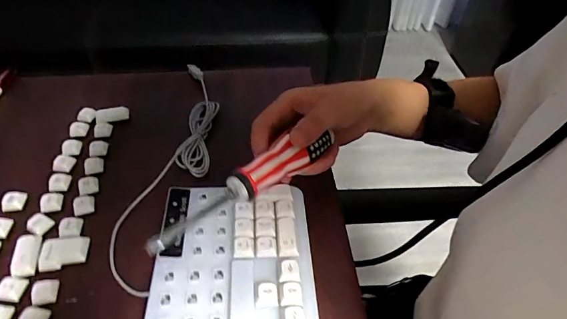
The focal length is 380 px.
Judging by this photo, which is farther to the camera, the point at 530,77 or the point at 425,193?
the point at 425,193

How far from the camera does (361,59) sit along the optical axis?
130.7 centimetres

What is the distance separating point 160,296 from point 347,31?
3.565 feet

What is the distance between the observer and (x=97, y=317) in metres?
0.290

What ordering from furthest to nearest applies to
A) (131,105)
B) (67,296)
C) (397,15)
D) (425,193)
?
(397,15), (131,105), (425,193), (67,296)

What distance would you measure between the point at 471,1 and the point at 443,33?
0.178 metres

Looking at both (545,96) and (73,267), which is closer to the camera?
(545,96)

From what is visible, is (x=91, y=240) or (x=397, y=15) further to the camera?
(x=397, y=15)

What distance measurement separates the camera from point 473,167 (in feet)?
1.308

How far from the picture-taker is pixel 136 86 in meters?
0.538

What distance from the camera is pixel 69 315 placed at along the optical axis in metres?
0.292

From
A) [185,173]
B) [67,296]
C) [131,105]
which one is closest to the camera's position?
[67,296]

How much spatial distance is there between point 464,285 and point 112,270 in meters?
0.272

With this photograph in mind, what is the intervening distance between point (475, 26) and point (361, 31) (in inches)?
33.56

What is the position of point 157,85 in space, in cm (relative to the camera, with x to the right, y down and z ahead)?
(-18.1, -10.5, 53.6)

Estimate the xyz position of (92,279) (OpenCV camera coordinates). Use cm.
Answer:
(-15.7, 9.9, 30.9)

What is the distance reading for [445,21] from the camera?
80.95 inches

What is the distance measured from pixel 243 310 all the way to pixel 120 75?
1.209 feet

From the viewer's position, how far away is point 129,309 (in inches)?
11.43

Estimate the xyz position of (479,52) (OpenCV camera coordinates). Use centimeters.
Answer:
(88.8, -48.6, 170.3)

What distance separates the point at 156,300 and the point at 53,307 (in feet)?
0.285

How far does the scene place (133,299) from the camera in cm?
29.4

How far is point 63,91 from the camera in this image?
0.517 meters
